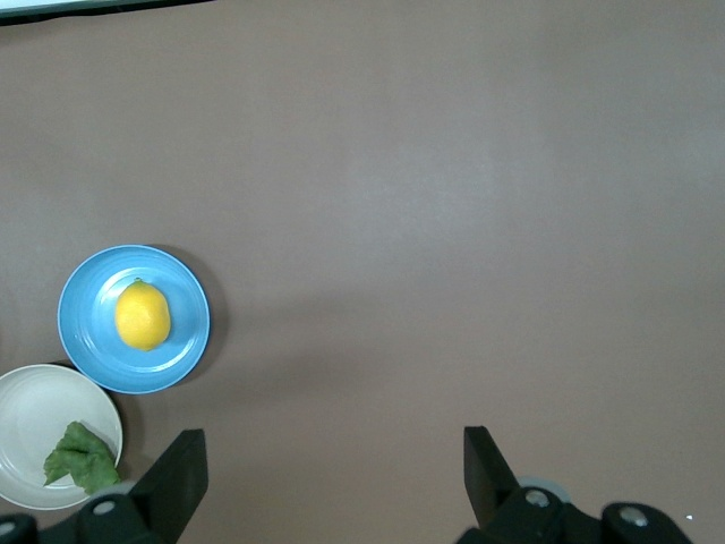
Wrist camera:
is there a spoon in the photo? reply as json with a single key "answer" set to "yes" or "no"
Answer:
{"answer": "no"}
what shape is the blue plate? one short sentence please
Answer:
the blue plate is round.
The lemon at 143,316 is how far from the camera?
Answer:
20.9 in
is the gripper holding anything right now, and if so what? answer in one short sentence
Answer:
the gripper isn't holding anything.
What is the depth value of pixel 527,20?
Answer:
22.8 in
